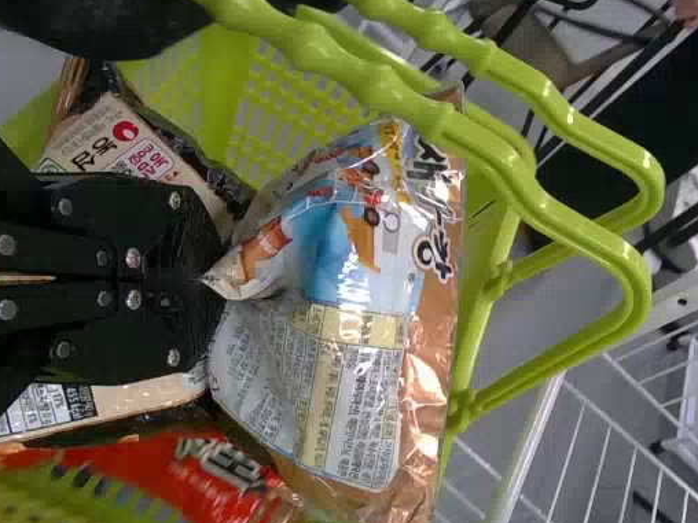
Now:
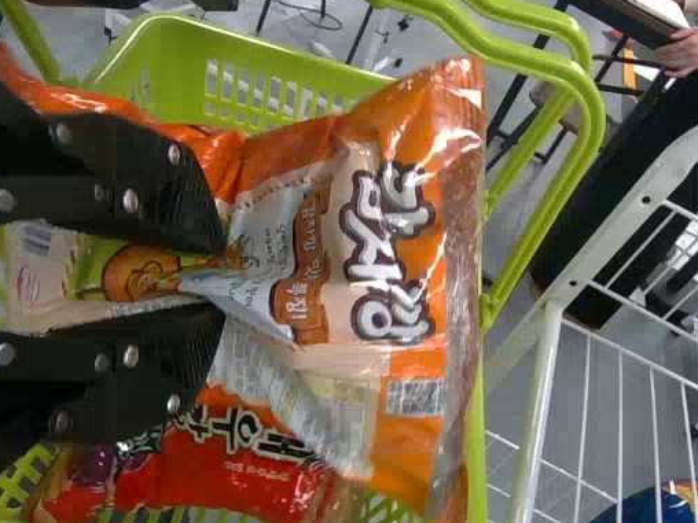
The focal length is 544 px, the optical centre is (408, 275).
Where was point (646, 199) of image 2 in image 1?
[682, 301]
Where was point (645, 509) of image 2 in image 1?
out of view
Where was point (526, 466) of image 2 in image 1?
out of view
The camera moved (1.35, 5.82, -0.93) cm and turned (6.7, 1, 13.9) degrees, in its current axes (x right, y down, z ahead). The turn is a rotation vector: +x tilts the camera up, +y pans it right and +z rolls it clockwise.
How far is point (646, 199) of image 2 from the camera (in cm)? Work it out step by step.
Same point in image 1: (682, 301)
Lens distortion: small
Without the rotation = (682, 301) rotated by (-6.7, -1, -13.9) degrees = (678, 299)
Disparity in y = 299 - 199 = 100 px
Pixels from centre = 299 - 275 = 24 px
Depth = (focal length * move down - pixels from centre * move ahead) / disparity = (544 * 5.82 - 24 * (-0.93)) / 100 = (3166.08 - (-22.32)) / 100 = 3188.4 / 100 = 31.9 cm
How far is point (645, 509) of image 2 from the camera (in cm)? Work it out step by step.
Same point in image 1: out of view, so can't triangulate
Depth by eye ≈ 35.8 cm
